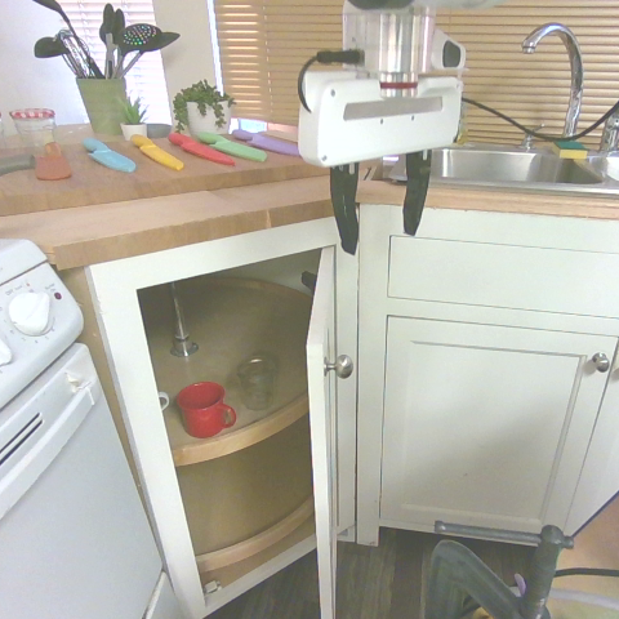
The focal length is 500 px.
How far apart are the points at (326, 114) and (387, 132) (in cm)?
7.8
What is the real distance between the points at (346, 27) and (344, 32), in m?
0.005
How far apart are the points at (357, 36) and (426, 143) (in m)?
0.134
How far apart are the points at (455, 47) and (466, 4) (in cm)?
10.5
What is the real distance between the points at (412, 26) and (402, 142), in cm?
10.8
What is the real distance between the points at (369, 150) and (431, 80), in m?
0.094
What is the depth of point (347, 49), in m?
0.460
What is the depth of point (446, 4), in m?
0.378
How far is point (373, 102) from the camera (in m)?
0.472
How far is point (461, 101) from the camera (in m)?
0.541
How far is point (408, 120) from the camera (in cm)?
50.7
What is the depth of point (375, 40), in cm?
43.9
